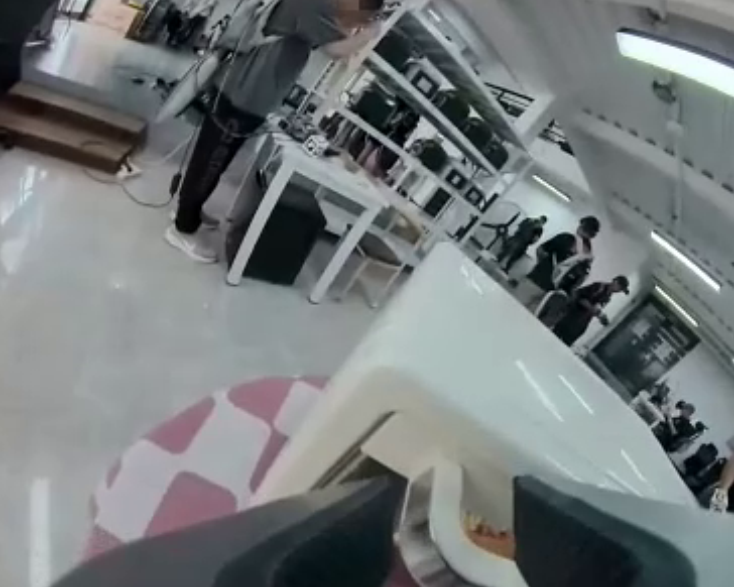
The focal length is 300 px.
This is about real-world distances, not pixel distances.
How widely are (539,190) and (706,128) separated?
129.75 inches

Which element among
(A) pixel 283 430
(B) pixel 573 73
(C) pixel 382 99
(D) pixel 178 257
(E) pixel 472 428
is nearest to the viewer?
(E) pixel 472 428

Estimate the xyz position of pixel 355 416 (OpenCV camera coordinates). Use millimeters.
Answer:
(-5, 44, 105)

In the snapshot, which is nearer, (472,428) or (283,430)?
(472,428)

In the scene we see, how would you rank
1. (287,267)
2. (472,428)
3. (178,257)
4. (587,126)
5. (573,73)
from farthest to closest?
(587,126) > (573,73) > (287,267) > (178,257) > (472,428)

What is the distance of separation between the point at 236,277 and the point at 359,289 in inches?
38.85

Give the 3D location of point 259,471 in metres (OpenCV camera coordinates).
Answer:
(-0.121, 0.179, 0.291)

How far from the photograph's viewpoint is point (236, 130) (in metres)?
1.331

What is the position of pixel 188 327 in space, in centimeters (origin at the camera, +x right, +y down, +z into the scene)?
(-76.1, 12.7, 126.7)

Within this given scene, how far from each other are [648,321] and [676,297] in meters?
0.668

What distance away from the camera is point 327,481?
127 mm

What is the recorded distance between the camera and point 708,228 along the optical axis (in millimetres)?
2094

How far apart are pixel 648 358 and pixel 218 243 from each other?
543.6cm

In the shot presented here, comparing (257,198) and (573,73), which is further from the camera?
(573,73)

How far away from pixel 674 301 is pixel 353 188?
16.822 ft

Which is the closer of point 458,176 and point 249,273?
point 249,273

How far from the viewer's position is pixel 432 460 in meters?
0.112

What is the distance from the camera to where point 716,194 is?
1.592 m

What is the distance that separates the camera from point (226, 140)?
134.7cm

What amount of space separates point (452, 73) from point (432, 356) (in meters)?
2.950

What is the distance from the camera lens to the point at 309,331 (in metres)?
1.675

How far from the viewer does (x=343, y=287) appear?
2268mm

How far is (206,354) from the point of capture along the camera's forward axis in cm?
121.4
